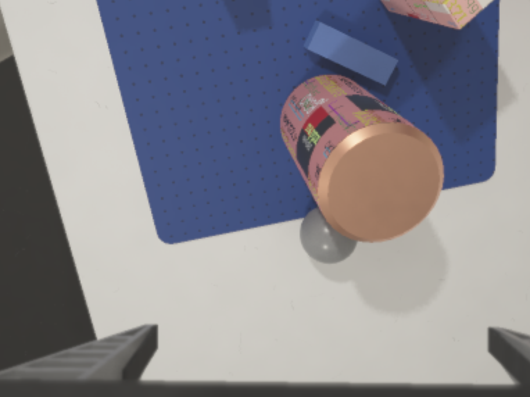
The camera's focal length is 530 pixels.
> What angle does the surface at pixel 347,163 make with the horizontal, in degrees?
About 1°.
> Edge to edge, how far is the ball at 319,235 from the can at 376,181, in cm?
About 2.7 cm.
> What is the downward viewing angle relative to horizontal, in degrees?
About 64°.
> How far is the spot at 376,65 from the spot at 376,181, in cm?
About 12.0 cm.
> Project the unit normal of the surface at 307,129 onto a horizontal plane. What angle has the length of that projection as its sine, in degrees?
About 90°.
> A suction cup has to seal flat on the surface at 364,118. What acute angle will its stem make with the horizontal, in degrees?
About 0°.
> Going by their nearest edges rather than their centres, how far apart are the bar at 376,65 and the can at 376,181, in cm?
About 0.7 cm.
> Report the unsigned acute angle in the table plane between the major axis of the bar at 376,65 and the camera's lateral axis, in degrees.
About 25°.
